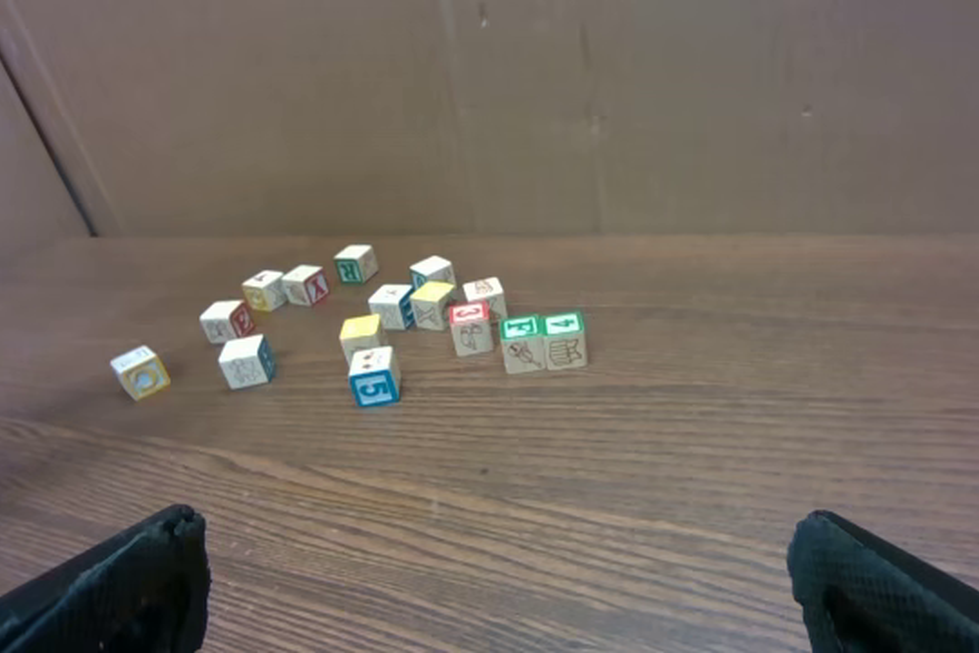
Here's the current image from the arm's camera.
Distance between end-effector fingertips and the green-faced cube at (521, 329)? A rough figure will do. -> Something like 338 millimetres.
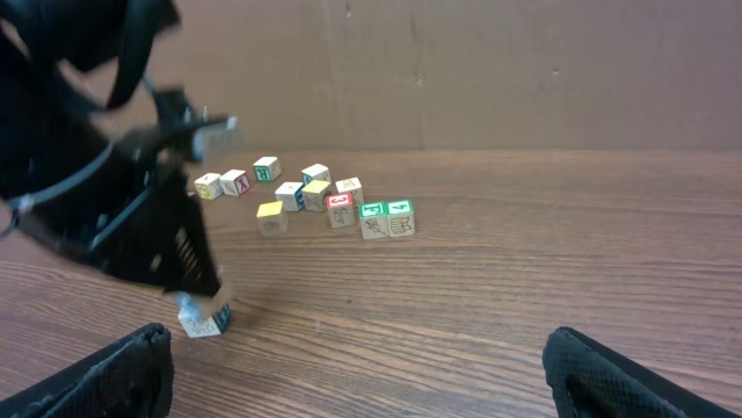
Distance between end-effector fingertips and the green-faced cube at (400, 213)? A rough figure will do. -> Something like 327 millimetres.
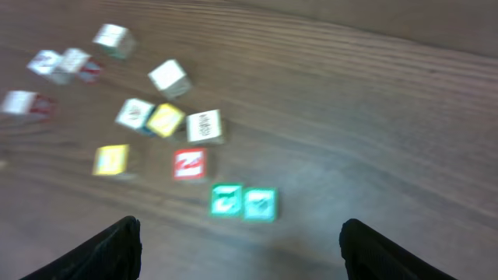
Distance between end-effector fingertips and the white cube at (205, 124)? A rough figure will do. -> Something like 178 millimetres.
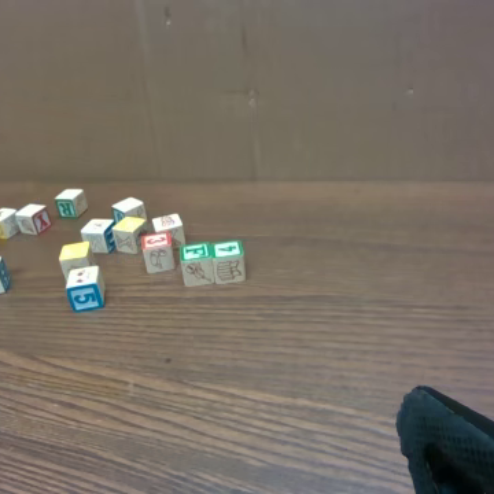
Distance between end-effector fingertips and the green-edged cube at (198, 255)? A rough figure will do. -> Something like 335 millimetres.
